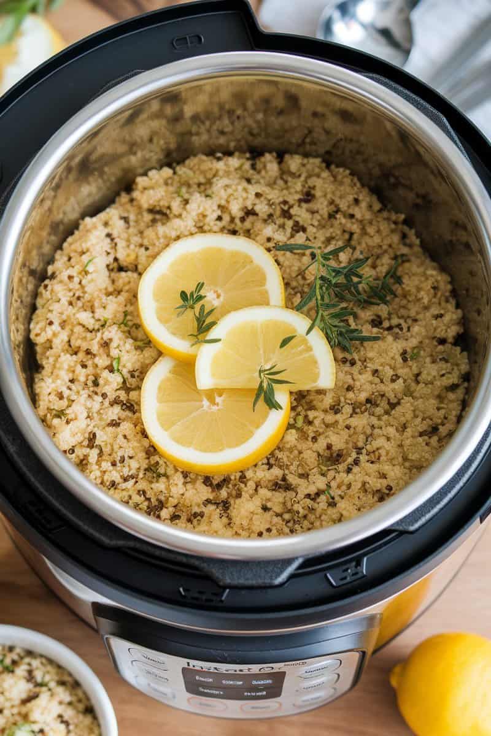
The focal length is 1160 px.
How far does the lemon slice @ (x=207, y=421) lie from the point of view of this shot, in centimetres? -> 55.4
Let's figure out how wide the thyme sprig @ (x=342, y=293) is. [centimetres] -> 5.9
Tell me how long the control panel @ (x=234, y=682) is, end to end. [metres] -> 0.115
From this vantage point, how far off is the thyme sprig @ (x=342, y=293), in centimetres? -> 58.9
